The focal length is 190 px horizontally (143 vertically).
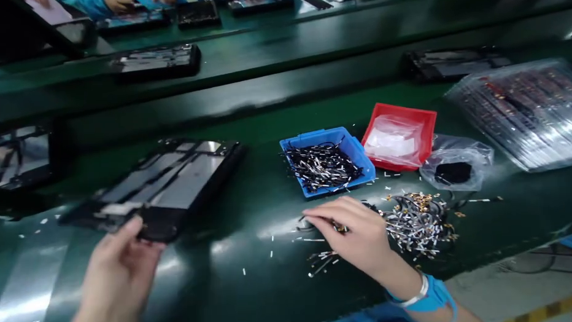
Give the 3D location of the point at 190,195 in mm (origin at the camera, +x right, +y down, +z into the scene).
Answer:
(-131, 63, 266)

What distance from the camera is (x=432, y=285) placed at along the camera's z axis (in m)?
0.197

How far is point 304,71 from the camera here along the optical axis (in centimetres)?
57.4

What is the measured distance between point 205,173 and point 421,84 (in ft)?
1.807

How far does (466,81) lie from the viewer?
0.377 meters

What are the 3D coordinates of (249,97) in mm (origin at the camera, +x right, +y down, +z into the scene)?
(-96, -221, 527)

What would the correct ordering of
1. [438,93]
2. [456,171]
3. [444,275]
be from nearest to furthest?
1. [444,275]
2. [456,171]
3. [438,93]

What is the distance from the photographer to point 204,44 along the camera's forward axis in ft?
2.256

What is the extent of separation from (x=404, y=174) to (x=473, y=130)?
0.209m

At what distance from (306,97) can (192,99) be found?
0.308 meters

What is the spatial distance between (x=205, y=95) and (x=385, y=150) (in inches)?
19.70

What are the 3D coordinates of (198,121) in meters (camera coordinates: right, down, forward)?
(-0.207, -0.124, 0.477)

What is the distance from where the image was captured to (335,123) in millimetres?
430

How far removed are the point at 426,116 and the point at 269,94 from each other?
0.372 metres

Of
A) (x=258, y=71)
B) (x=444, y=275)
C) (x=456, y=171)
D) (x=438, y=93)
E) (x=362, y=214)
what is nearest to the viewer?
(x=362, y=214)

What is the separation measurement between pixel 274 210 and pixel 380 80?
50.2 cm

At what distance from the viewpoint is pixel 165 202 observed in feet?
0.850

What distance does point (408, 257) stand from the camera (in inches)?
10.26

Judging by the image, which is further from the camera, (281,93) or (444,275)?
(281,93)

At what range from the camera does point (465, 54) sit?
0.491 m

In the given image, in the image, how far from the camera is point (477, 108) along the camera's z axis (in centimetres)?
37.3

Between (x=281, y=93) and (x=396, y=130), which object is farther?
(x=281, y=93)
